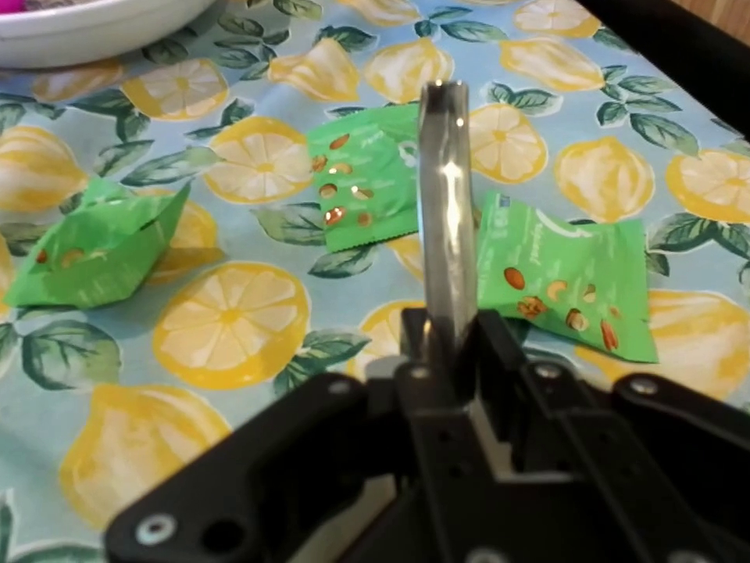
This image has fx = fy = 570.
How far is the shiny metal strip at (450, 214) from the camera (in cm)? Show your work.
Physical size ≈ 1.5 cm
Endpoints: (418, 216), (472, 213)
Size in pixels = √((472 − 418)² + (216 − 213)²) = 54 px
Depth = focal length × physical size ÷ size in pixels = 570 × 1.5 ÷ 54 = 15.8 cm
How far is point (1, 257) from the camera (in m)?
0.311
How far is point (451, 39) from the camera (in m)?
0.478
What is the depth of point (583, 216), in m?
0.343
